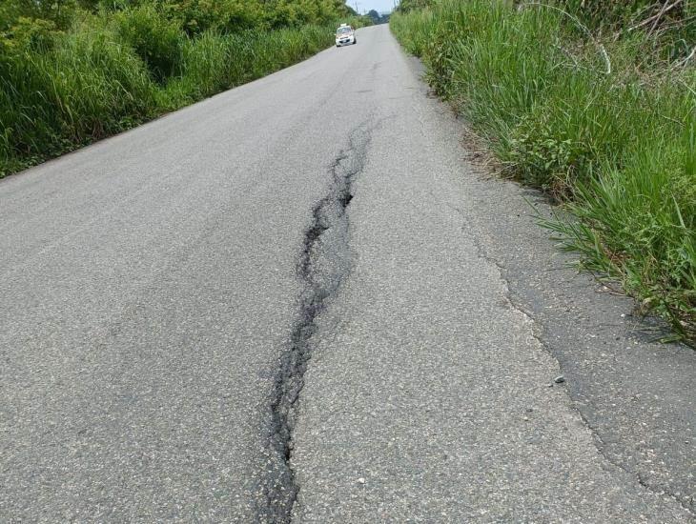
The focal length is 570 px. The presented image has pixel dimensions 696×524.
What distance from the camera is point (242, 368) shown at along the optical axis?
95.8 inches

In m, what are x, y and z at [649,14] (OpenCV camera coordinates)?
(2.70, -2.21, 5.12)

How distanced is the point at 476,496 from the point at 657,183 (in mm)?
1883

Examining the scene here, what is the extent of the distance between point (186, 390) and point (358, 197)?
257cm

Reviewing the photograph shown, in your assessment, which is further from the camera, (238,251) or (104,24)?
(104,24)

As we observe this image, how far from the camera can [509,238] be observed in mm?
3500

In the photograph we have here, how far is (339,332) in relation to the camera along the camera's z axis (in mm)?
2652

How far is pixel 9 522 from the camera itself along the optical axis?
176 cm

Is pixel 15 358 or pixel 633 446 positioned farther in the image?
pixel 15 358

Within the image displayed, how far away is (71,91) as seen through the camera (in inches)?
342

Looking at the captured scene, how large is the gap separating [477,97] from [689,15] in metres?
1.86

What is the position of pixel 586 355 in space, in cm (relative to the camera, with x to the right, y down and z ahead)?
(95, 37, 228)

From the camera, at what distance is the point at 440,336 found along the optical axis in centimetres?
252

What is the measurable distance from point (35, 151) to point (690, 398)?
859cm

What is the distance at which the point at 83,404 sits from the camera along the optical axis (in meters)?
2.31

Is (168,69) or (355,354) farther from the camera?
(168,69)

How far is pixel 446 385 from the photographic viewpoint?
219 centimetres

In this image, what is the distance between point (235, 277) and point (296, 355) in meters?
1.00

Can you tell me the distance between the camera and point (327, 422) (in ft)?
6.75

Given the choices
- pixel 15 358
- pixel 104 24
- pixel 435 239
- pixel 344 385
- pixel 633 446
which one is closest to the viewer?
pixel 633 446

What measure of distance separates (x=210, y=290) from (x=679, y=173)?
2.46 metres

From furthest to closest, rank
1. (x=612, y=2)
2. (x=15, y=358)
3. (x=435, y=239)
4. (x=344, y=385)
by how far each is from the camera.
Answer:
1. (x=612, y=2)
2. (x=435, y=239)
3. (x=15, y=358)
4. (x=344, y=385)

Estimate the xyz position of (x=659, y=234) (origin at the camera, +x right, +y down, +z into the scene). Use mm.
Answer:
(1410, -123, 2596)
